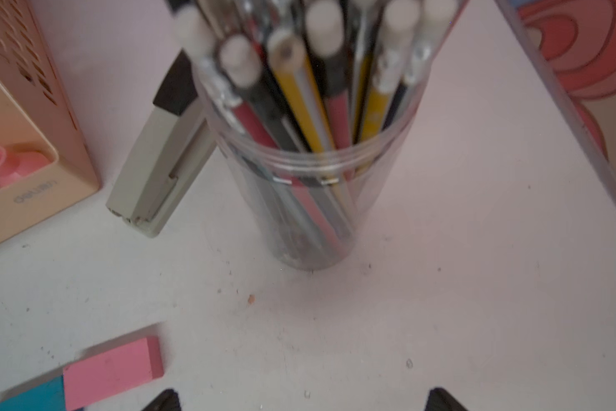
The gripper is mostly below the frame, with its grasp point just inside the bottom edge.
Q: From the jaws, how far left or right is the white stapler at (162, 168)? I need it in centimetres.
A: Left by 11.5 cm.
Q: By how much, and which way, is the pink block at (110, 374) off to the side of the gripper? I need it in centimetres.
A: Left by 13.9 cm.
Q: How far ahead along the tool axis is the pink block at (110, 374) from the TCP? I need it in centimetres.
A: Approximately 7.3 cm.
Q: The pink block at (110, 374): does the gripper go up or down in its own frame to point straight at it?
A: Down.
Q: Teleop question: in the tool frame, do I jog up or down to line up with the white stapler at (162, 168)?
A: Up.
